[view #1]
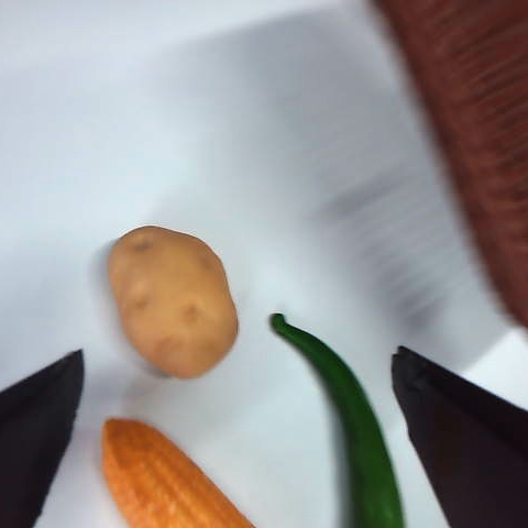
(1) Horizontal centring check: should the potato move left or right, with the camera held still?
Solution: right
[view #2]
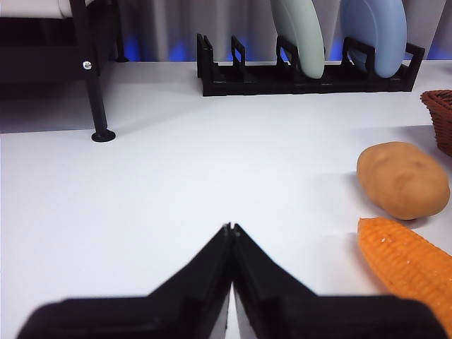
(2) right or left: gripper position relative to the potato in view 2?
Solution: left
